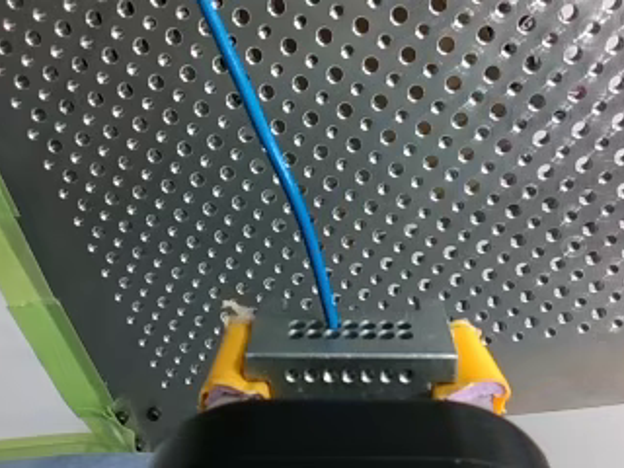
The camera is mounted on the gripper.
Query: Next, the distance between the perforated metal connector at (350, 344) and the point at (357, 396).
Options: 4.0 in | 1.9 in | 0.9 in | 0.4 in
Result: 0.4 in
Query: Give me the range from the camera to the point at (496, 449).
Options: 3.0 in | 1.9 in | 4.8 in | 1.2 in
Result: 3.0 in
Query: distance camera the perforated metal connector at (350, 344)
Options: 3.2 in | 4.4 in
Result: 4.4 in
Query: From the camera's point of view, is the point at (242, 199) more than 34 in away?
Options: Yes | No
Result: No
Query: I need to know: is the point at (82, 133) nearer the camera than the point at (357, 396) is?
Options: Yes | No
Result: No
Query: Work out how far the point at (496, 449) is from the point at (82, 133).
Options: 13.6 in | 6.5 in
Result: 13.6 in
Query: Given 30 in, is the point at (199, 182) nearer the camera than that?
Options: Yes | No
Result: Yes
